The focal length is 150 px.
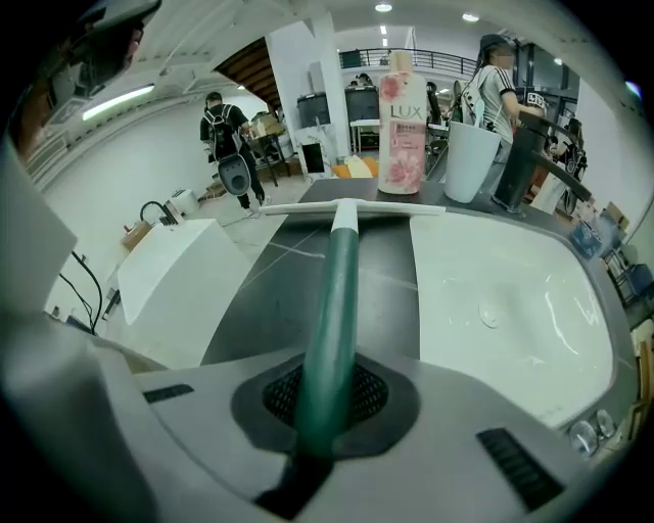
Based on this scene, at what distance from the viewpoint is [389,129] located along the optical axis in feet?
0.524

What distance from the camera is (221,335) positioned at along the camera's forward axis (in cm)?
12.7

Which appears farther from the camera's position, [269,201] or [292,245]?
[269,201]

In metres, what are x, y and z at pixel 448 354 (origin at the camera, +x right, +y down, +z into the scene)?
(0.089, 0.067, 0.089)

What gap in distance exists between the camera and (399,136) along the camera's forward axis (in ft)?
0.532

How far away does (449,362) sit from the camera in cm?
8.6

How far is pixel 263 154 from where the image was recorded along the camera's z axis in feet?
6.923

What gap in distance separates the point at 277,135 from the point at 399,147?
124.44 inches

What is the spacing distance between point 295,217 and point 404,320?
20.1 cm

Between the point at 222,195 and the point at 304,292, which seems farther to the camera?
the point at 222,195

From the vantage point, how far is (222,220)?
2093 mm

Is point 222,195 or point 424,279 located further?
point 222,195

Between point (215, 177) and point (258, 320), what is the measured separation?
5187 millimetres

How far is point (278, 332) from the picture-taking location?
0.123 meters

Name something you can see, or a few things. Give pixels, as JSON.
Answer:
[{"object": "squeegee", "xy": [336, 269]}]

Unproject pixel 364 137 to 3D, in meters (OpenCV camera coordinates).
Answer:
(0.576, -2.117, 2.064)

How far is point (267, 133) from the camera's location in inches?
80.66

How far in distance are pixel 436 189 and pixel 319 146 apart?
220.4 cm
